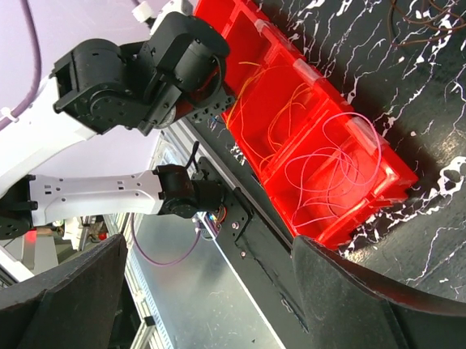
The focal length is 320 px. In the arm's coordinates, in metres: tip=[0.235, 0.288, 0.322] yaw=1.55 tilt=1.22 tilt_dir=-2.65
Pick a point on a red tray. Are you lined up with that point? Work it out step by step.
Red tray: pixel (275, 131)
Where the gripper would land if lowered vertically: (448, 229)
Error right in the picture: about -0.227 m
Error up in the picture: about 0.159 m
Picture right, in the arm's axes = (cos(yaw), sin(yaw)) = (cos(1.55), sin(1.55)) = (0.021, 1.000)
Picture up, in the arm's axes = (-sin(yaw), cos(yaw)) = (-1.000, 0.021)
Move = error right * picture right + error up * picture up = -0.227 * (0.021, 1.000) + 0.159 * (-1.000, 0.021) = (-0.164, -0.224) m
Goal = tip + move = (0.235, 0.288) + (-0.164, -0.224) = (0.071, 0.064) m
Length of the move = sqrt((-0.164)^2 + (-0.224)^2) = 0.278 m
Lined up (within 0.02 m)? 0.278 >= 0.02, so no
